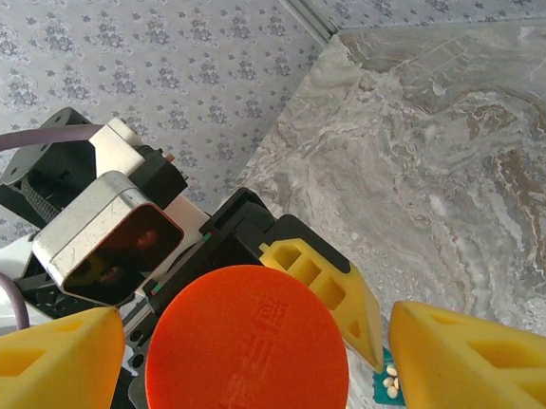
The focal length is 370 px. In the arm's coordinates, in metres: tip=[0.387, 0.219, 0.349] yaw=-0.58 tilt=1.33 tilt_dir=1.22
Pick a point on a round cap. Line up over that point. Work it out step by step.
Round cap: at (245, 340)
Where the gripper would land: (256, 321)
Gap right in the image: about -0.002 m
Gap up in the image: about -0.005 m
Image right, in the arm's axes = (cos(yaw), sin(yaw)) = (cos(-0.58), sin(-0.58)) = (0.836, -0.548)
Image up, in the arm's axes = (-sin(yaw), cos(yaw)) = (0.548, 0.836)
Move = gap right * image right + gap up * image up = -0.002 * (0.836, -0.548) + (-0.005) * (0.548, 0.836) = (-0.004, -0.003) m
New position = tip + move = (0.387, 0.219) + (-0.004, -0.003) = (0.383, 0.216) m
Distance to move = sqrt((-0.004)^2 + (-0.003)^2) = 0.005 m
Lined up before moving (within 0.02 m)? 0.005 < 0.02, so yes
